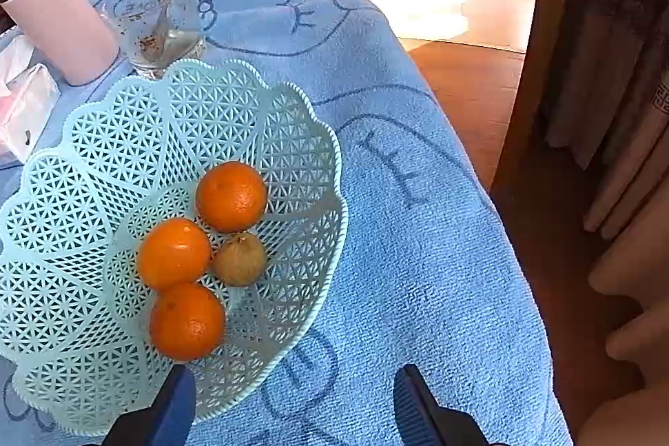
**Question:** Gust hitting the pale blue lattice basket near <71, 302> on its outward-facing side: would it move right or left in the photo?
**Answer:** right

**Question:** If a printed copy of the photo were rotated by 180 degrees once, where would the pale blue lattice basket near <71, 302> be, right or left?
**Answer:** right

